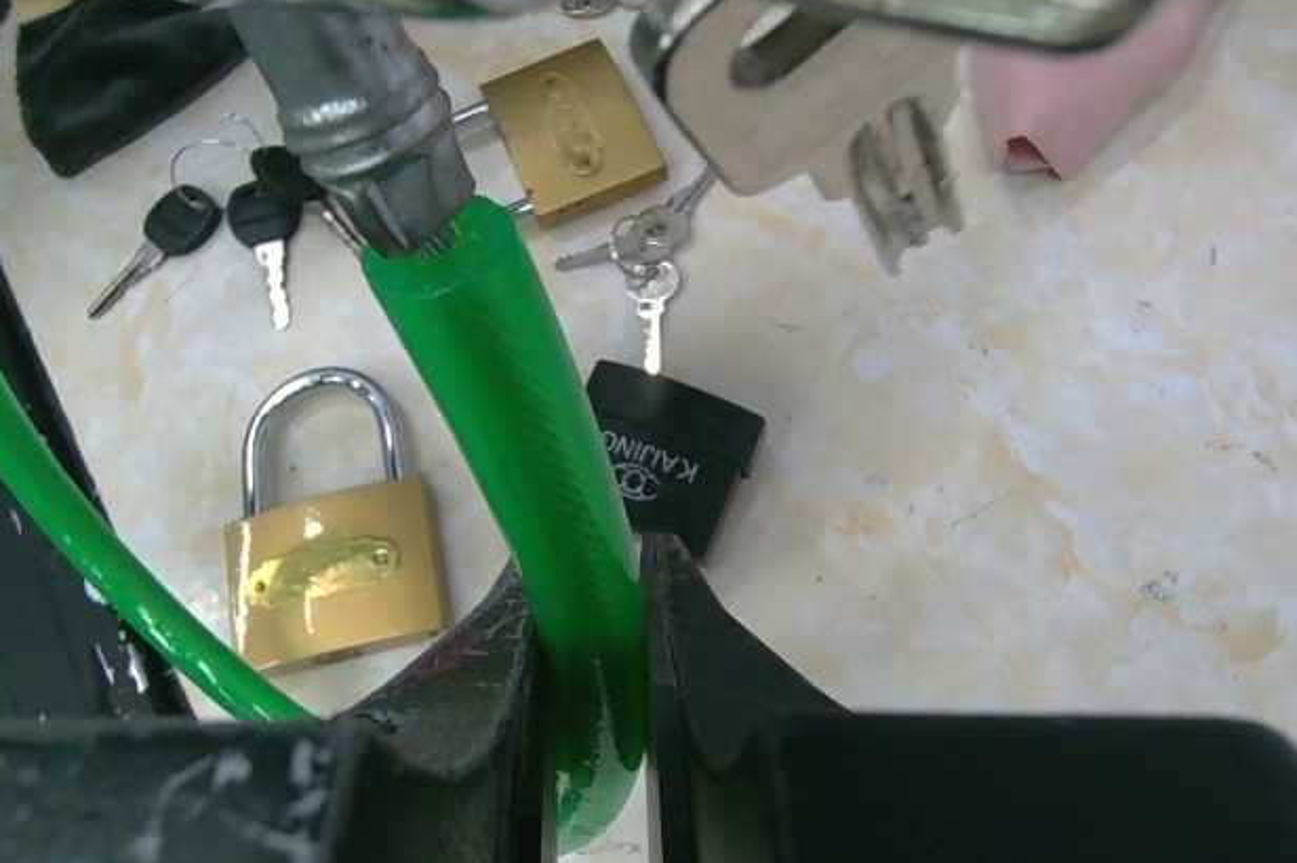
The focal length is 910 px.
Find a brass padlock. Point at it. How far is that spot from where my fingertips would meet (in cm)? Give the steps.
Where the fingertips would meet: at (616, 549), depth ≈ 14.9 cm
Brass padlock: at (340, 586), depth ≈ 27.9 cm
Ahead = object depth − fingertip depth = 27.9 − 14.9 = 13.0 cm
Right of the fingertips ≈ -8.8 cm
Down from the fingertips ≈ 3.0 cm
Distance = √(ahead² + right² + down²) = √(13.0² + (-8.8)² + 3.0²) = 16.0 cm
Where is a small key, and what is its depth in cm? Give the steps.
Pixel: (184, 215)
Edge pixels: (88, 315), (207, 196)
Apparent size = √((207 − 88)² + (315 − 196)²) = 168 px
Real size ≈ 6.3 cm
Distance from the camera = focal length × real size ÷ apparent size = 910 × 6.3 ÷ 168 = 34.1 cm
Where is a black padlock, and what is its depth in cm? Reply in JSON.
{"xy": [681, 436], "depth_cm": 27.2}
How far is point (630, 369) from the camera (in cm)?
28.1
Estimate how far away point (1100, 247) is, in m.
0.309
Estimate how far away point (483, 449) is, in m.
0.086
